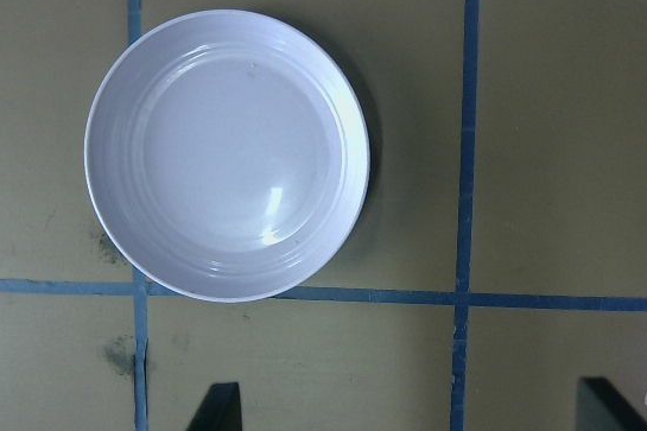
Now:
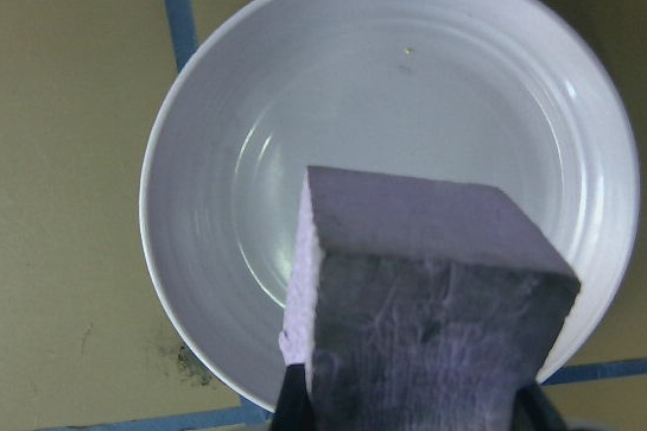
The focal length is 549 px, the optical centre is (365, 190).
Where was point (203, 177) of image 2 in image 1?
[128, 122]
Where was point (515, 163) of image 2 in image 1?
[313, 139]
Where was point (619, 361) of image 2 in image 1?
[383, 290]
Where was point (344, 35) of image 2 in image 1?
[216, 51]
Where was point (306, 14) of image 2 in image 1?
[192, 36]
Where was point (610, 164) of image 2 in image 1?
[360, 140]
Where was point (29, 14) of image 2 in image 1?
[57, 26]
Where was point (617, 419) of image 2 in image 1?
[384, 337]
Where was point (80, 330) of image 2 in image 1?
[46, 213]
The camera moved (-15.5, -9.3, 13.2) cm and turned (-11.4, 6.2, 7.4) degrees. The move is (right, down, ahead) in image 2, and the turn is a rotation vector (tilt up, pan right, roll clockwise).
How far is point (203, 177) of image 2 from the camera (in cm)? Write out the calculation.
Same point in image 1: (128, 122)
Lens distortion: small
Without the rotation = (128, 122) rotated by (11.4, -6.2, -7.4) degrees = (27, 39)
Parallax in x = 27 - 203 = -176 px
Pixels from centre = 27 - 365 = -338 px
Depth = (focal length * move right - pixels from centre * move ahead) / parallax = (549 * (-15.5) - (-338) * 13.2) / (-176) = (-8509.5 - (-4461.6)) / (-176) = -4047.9 / (-176) = 23.0 cm
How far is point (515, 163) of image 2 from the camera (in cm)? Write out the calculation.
Same point in image 1: (313, 139)
Lens distortion: small
Without the rotation = (313, 139) rotated by (11.4, -6.2, -7.4) degrees = (235, 35)
Parallax in x = 235 - 515 = -280 px
Pixels from centre = 235 - 365 = -130 px
Depth = (focal length * move right - pixels from centre * move ahead) / parallax = (549 * (-15.5) - (-130) * 13.2) / (-280) = (-8509.5 - (-1716)) / (-280) = -6793.5 / (-280) = 24.3 cm
